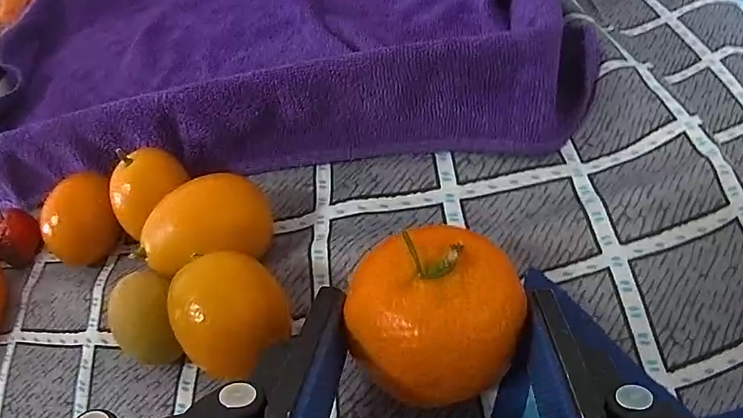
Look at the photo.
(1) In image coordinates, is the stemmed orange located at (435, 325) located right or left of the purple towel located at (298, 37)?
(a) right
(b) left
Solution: a
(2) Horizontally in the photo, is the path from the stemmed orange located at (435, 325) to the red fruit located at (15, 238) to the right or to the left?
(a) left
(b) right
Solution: a
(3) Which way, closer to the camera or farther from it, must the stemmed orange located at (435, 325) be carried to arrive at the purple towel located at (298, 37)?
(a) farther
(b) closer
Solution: a
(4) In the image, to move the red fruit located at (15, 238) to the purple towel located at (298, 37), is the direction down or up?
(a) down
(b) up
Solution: b
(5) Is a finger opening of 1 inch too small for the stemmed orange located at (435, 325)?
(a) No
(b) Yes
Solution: b
